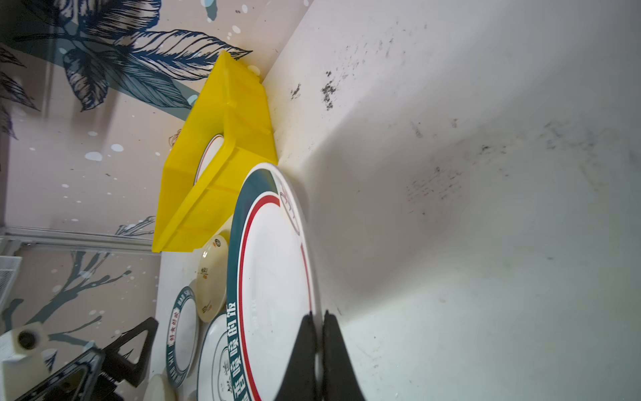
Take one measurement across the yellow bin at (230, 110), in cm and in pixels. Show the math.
True size ≈ 39.7 cm
Edge pixels: (176, 251), (260, 84)
Size in the image = √((260 - 176)² + (251 - 84)²) = 187 px
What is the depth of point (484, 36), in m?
0.196
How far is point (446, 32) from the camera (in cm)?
22.3
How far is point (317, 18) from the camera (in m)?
0.403
